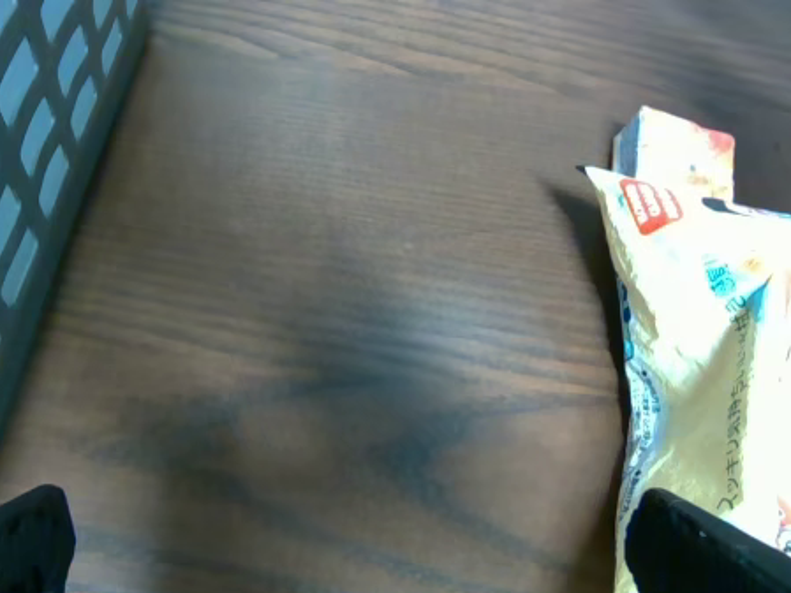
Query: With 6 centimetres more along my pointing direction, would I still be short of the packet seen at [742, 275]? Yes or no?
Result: Yes
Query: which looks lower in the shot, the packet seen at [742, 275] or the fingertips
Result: The fingertips
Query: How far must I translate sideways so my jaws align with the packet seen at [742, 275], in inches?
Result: Right 6 inches
